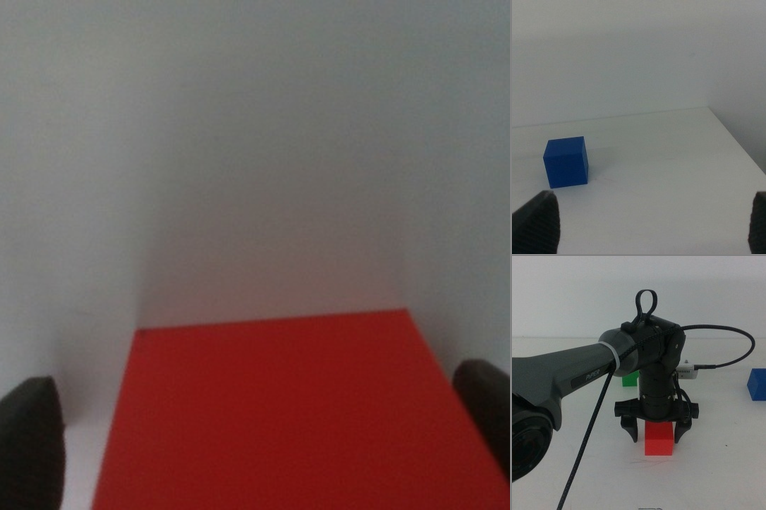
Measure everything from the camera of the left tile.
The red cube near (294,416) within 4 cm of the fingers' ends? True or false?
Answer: True.
